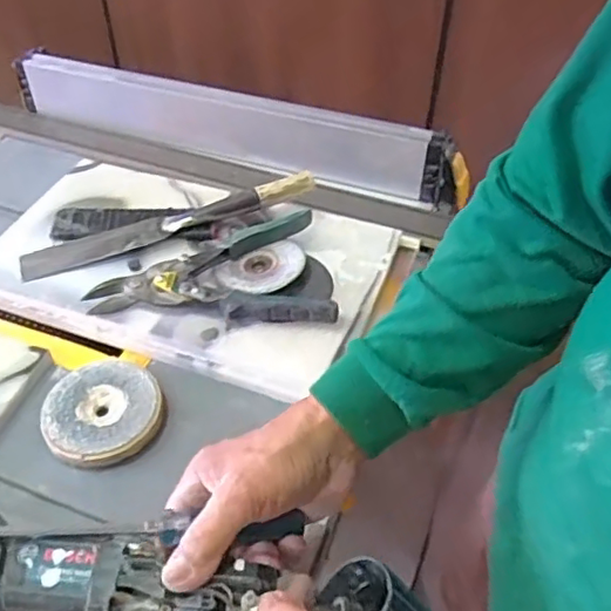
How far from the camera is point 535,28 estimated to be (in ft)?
4.025

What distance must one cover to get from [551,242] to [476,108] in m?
0.976

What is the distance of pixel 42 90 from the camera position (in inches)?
35.12

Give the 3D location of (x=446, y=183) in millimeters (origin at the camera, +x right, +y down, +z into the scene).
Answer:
(170, -148, 792)

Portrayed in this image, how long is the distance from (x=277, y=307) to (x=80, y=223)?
258mm

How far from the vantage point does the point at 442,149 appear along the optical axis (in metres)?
0.768

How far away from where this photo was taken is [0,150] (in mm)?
866

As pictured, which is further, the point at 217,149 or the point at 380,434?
the point at 217,149

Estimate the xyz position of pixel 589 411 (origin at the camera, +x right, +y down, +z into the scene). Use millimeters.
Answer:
(138, 51, 324)

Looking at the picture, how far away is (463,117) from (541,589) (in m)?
1.066

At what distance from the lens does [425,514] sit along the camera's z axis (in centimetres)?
137.0

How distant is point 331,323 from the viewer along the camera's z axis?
2.019 feet

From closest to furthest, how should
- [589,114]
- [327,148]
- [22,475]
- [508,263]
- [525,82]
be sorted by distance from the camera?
[589,114] < [508,263] < [22,475] < [327,148] < [525,82]

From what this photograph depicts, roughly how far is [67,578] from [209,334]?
263 mm

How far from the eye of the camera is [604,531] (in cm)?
30.5

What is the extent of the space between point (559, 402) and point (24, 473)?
427 millimetres

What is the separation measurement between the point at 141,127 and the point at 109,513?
1.745ft

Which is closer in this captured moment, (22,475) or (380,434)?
(380,434)

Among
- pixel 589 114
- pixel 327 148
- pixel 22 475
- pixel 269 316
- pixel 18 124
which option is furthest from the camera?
pixel 18 124

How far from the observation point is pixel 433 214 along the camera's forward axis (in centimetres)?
80.1

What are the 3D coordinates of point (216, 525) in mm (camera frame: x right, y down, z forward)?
(-53, 130, 389)

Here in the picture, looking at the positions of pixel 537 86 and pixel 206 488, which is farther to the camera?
pixel 537 86

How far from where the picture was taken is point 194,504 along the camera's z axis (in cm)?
43.5
